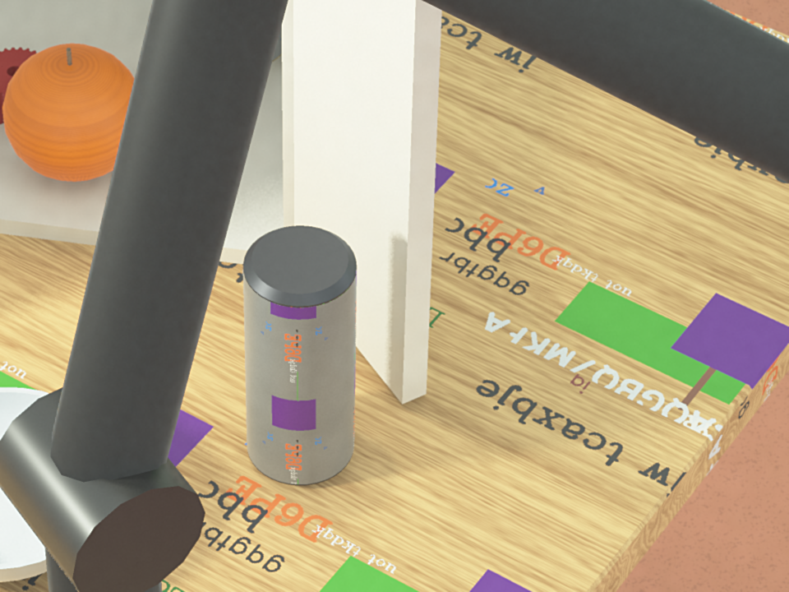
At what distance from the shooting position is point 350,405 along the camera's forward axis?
4.829ft

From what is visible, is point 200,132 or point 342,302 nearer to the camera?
point 200,132

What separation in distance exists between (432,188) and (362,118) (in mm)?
48

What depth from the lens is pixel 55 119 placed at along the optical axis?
1577 mm

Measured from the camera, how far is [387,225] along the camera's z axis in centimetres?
146.2

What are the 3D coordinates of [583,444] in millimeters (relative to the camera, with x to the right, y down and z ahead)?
(94, 74, 1517)

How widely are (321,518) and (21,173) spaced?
281 millimetres

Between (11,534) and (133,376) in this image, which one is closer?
(133,376)

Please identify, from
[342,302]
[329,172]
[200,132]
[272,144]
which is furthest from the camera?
[272,144]

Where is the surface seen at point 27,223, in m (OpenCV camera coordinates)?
(-0.193, -0.038, 1.604)

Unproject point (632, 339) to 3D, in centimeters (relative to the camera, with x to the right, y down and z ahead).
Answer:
(12.2, 2.3, 156.8)

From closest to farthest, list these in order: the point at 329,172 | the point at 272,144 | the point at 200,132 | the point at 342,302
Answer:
1. the point at 200,132
2. the point at 342,302
3. the point at 329,172
4. the point at 272,144

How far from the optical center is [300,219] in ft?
5.123

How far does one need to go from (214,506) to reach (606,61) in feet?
1.443

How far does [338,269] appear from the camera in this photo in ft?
4.629

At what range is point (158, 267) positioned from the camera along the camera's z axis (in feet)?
3.806

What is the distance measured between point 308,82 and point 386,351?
14.2 centimetres

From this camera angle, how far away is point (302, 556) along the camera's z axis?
1464 millimetres

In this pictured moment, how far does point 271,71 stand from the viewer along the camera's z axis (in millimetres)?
1691

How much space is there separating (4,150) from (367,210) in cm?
25.9

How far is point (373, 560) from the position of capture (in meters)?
1.463

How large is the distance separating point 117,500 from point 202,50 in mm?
209

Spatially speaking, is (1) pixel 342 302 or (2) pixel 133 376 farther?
(1) pixel 342 302
